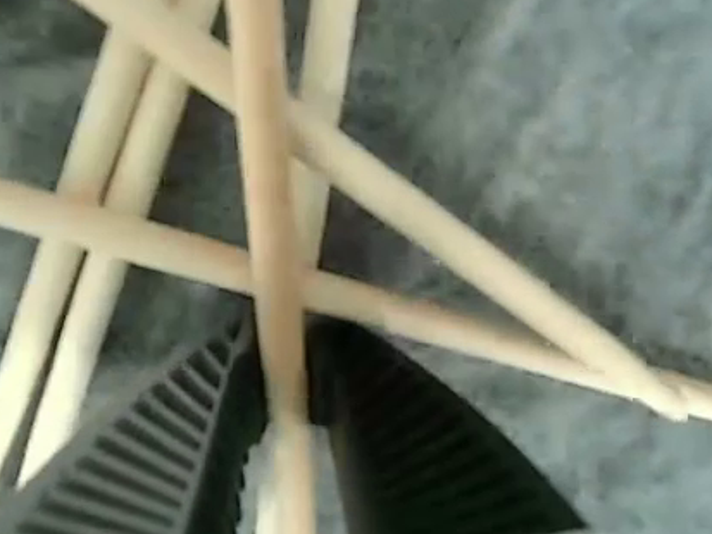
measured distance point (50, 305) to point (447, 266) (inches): 2.3
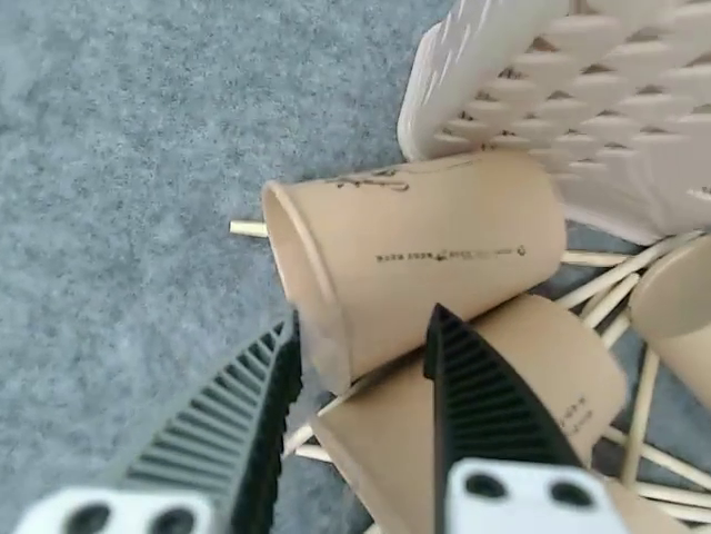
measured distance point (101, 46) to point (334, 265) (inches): 5.6
